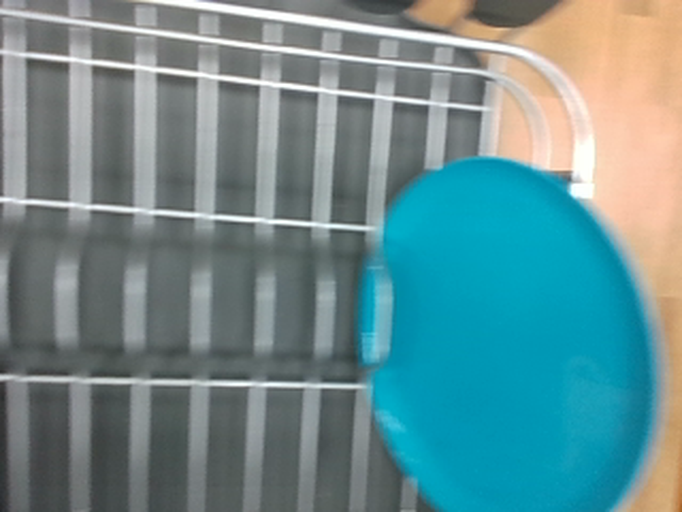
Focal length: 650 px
Q: depth from camera for the spot at pixel (365, 161)
A: around 373 mm
Q: please estimate depth for the spot at pixel (118, 466)
A: around 367 mm
Q: How far from the camera would you say the spot at pixel (103, 254) is?
A: around 356 mm
